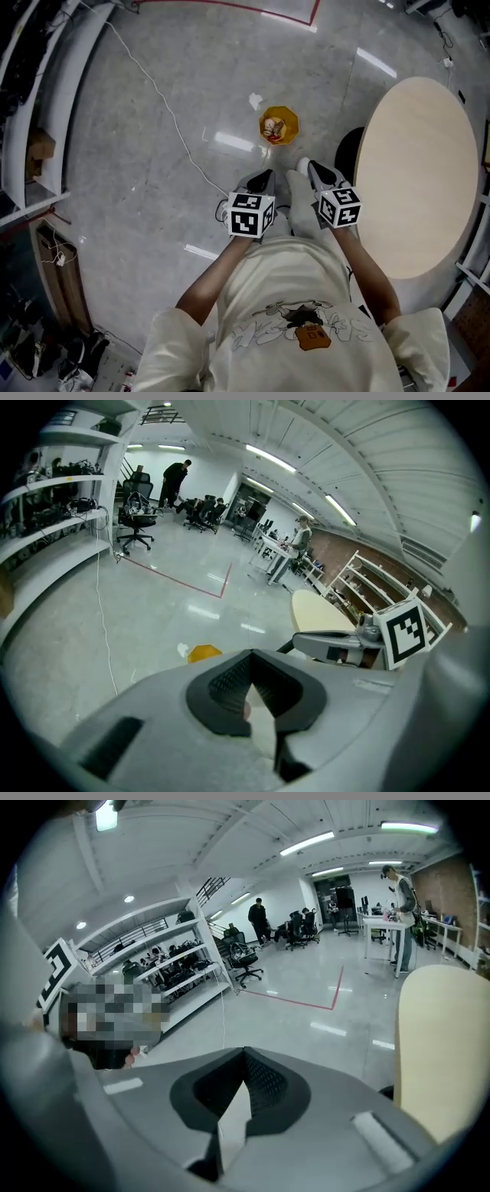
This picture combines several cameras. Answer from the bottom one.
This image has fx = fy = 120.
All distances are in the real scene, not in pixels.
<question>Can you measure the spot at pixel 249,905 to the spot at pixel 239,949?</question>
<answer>Roughly 4.14 metres.</answer>
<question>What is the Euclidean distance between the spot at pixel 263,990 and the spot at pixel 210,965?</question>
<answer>Roughly 1.09 metres.</answer>
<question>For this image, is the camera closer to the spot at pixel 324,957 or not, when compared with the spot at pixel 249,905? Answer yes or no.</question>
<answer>Yes.</answer>
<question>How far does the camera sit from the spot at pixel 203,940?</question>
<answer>Roughly 2.15 metres.</answer>
